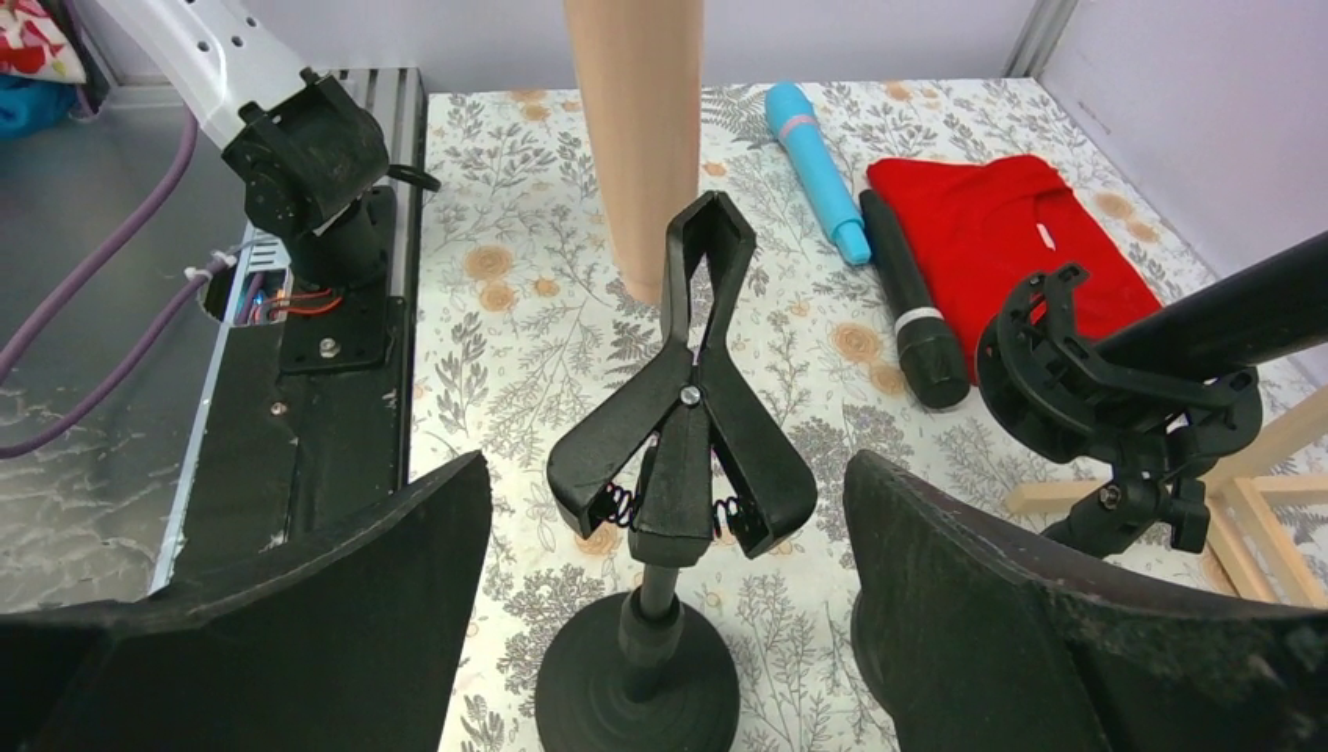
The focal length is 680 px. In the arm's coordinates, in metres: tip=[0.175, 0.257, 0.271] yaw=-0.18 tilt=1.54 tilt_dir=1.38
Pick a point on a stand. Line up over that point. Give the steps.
Stand: pixel (647, 696)
Where the gripper would land: (666, 466)
Gap right in the picture ≈ 0.005 m, after correcting for the viewing angle (in raw pixels, the point is left of the landing spot)
Gap up in the picture ≈ 0.010 m, after correcting for the viewing angle (in raw pixels, the point is below the landing spot)
Picture right, in the arm's axes = (cos(yaw), sin(yaw)) = (cos(-0.18), sin(-0.18)) = (0.984, -0.179)
Picture up, in the arm's axes = (-sin(yaw), cos(yaw)) = (0.179, 0.984)
Move = gap right · picture right + gap up · picture up = 0.005 · (0.984, -0.179) + 0.010 · (0.179, 0.984) = (0.007, 0.009) m
New position = tip + move = (0.175, 0.257) + (0.007, 0.009) = (0.182, 0.266) m
Length of the move = √(0.007² + 0.009²) = 0.011 m
Already lined up (within 0.02 m)? 0.011 < 0.02, so yes
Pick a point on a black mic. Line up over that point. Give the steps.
Black mic: pixel (934, 367)
Where the gripper would land: (666, 466)
Gap right in the picture ≈ 0.201 m
Gap up in the picture ≈ 0.223 m
Picture right, in the arm's axes = (cos(yaw), sin(yaw)) = (cos(-0.18), sin(-0.18)) = (0.984, -0.179)
Picture up, in the arm's axes = (-sin(yaw), cos(yaw)) = (0.179, 0.984)
Move = gap right · picture right + gap up · picture up = 0.201 · (0.984, -0.179) + 0.223 · (0.179, 0.984) = (0.238, 0.183) m
New position = tip + move = (0.175, 0.257) + (0.238, 0.183) = (0.413, 0.440) m
Length of the move = √(0.238² + 0.183²) = 0.300 m
Already lined up (within 0.02 m)? 0.300 ≥ 0.02, so no
